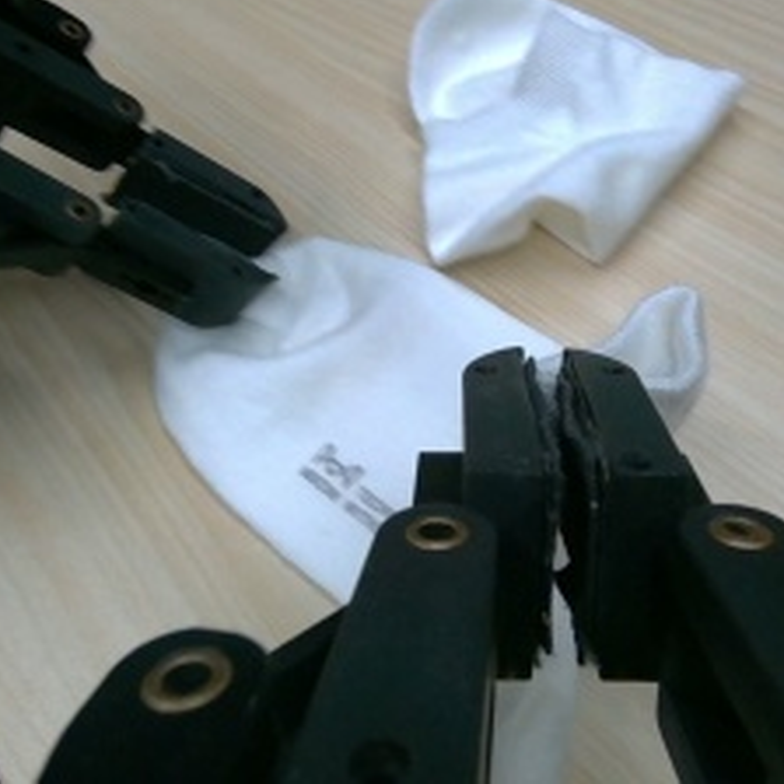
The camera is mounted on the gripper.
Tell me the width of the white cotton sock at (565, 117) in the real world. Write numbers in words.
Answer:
nine centimetres
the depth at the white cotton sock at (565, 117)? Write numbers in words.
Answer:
twenty-two centimetres
